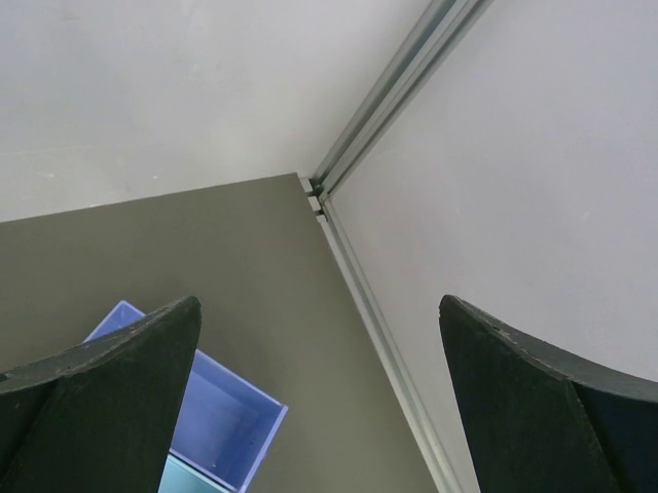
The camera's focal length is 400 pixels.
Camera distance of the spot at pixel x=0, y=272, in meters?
0.364 meters.
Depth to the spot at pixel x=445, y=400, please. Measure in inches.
19.2 inches.
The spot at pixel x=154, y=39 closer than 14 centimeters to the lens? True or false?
False.
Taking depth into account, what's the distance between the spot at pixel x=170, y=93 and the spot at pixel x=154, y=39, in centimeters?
5.5 centimeters.
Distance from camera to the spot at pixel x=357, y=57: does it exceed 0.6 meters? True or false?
False.
